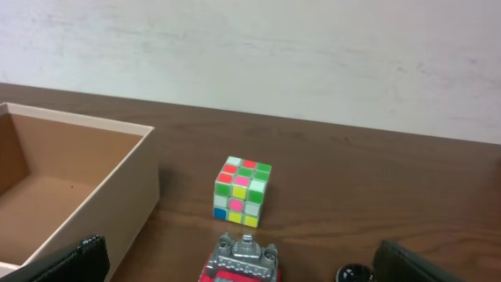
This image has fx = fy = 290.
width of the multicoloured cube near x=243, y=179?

It measures about 0.054 m.

